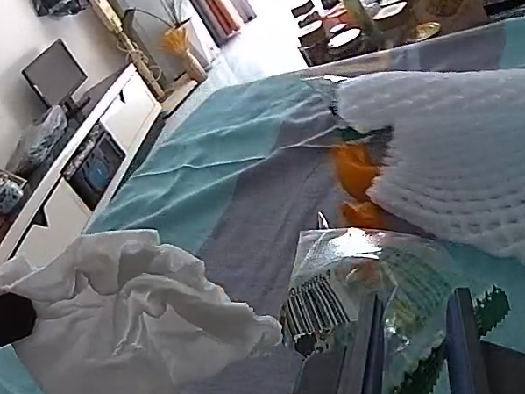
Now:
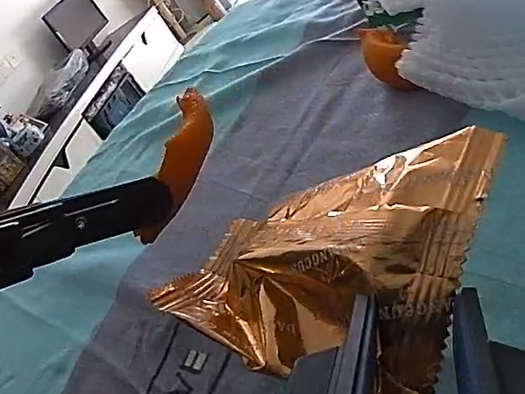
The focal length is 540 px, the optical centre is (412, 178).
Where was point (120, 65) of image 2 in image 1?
[98, 123]
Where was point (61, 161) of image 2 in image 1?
[40, 219]
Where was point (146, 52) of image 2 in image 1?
[124, 109]
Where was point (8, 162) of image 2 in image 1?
out of view
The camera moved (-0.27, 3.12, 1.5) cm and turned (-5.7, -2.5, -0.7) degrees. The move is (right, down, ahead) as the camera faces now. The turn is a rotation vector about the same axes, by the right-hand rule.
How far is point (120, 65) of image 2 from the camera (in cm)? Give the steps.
In image 1: (98, 123)
Lens distortion: too large to triangulate
Estimated depth ≈ 219.9 cm
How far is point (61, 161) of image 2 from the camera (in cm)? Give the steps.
In image 1: (40, 219)
Lens distortion: too large to triangulate
Estimated depth ≈ 171.0 cm
